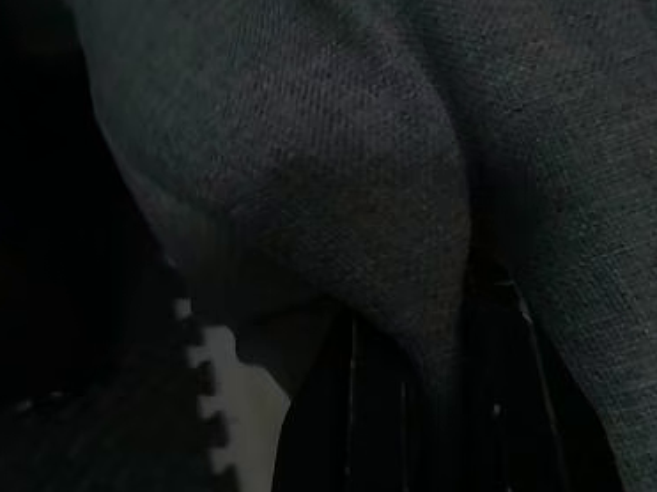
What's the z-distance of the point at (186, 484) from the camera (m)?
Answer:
0.597 meters
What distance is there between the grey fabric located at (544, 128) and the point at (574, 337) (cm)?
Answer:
2.7 centimeters
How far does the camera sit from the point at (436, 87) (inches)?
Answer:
3.6 inches
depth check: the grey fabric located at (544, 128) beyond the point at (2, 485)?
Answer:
no
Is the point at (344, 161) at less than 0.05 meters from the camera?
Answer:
no
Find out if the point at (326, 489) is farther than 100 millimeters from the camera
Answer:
no
